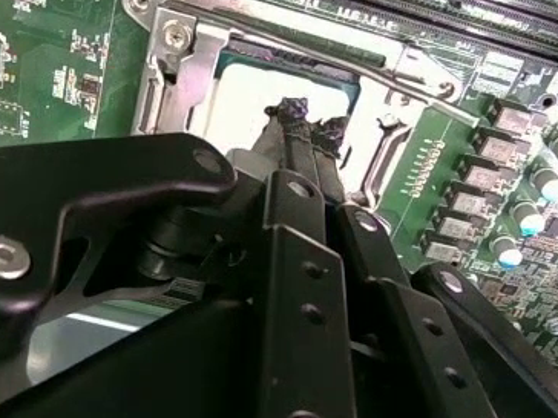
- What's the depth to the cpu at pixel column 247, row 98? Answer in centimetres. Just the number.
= 17.9
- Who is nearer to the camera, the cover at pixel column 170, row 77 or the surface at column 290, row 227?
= surface at column 290, row 227
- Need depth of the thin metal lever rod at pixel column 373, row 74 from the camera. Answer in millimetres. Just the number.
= 179
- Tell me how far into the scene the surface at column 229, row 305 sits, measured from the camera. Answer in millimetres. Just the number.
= 88
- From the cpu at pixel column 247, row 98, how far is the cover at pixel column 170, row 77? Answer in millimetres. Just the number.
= 24
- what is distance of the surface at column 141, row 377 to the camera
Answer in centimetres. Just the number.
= 7.0
